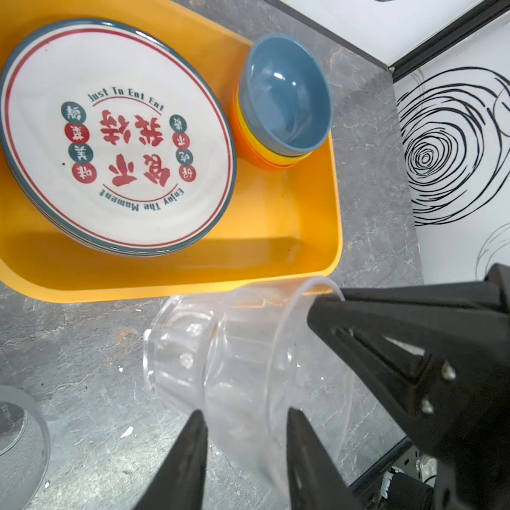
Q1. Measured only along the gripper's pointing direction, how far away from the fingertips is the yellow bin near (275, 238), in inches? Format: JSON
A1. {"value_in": 11.8}

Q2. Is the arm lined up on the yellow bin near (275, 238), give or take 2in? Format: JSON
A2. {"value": false}

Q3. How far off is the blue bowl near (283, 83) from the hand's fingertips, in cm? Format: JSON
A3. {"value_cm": 34.1}

